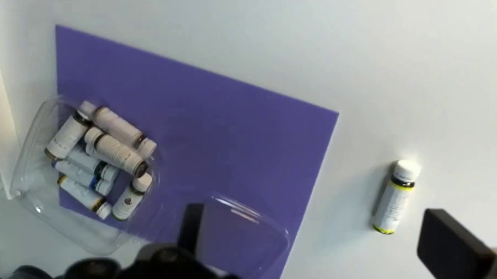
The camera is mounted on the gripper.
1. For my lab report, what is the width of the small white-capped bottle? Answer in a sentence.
The small white-capped bottle is roughly 2.6 centimetres across.
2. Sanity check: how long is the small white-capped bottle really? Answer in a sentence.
Based on the photo, the length of the small white-capped bottle is estimated at 8.1 centimetres.
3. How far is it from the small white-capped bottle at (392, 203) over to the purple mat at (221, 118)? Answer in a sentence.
The actual distance between the small white-capped bottle and the purple mat is close to 20.0 centimetres.
